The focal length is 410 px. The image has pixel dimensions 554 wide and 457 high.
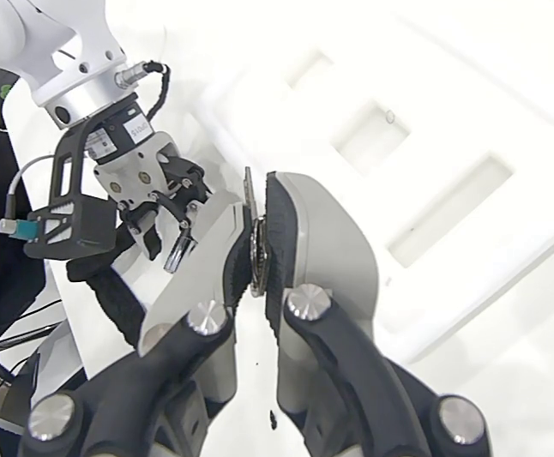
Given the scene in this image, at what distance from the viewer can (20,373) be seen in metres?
0.88

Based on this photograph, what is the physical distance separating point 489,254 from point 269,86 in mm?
240

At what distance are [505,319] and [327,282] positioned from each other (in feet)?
0.82

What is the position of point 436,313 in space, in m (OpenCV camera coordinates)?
(0.117, 0.065, 0.310)

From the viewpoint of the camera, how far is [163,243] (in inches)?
16.14

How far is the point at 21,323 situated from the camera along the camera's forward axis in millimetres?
897

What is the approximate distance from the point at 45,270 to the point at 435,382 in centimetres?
73.6

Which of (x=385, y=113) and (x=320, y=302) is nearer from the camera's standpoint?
(x=320, y=302)

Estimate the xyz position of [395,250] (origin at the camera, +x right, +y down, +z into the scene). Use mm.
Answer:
(84, 17, 303)

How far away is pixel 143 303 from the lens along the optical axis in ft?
1.47

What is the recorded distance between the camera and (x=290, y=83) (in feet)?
1.20

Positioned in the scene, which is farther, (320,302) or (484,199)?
(484,199)

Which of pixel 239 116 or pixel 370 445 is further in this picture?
pixel 239 116

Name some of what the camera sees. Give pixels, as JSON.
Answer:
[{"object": "key", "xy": [256, 255]}]

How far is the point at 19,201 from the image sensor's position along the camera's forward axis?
692 mm

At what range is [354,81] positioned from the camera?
34.2 centimetres

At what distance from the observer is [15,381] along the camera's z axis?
880 millimetres

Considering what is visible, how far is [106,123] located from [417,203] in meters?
0.25
